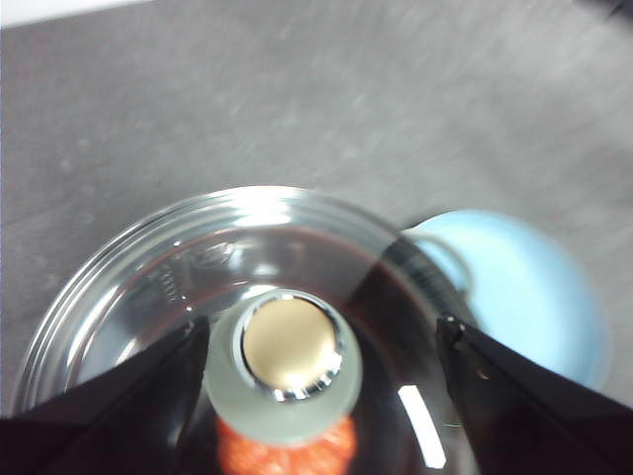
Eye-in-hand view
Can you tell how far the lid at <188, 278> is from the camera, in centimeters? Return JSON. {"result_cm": 26.9}
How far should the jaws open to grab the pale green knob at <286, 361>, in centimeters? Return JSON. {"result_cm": 4.1}
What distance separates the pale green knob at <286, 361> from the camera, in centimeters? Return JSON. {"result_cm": 18.1}
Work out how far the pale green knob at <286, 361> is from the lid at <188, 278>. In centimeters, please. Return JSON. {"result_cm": 11.3}
